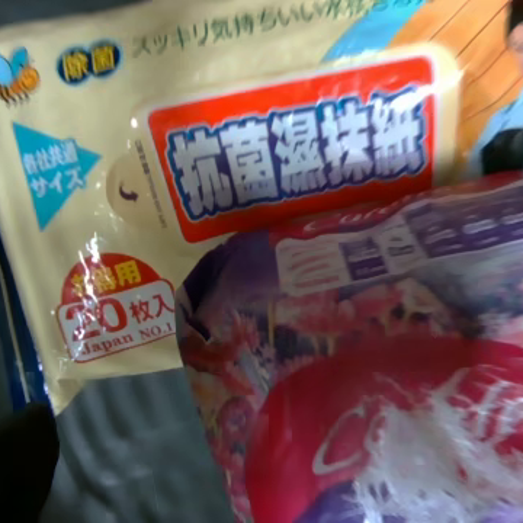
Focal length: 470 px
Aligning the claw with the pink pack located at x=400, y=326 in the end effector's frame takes 26 mm to the right and 9 mm up.
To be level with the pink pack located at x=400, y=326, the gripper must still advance 24 mm.
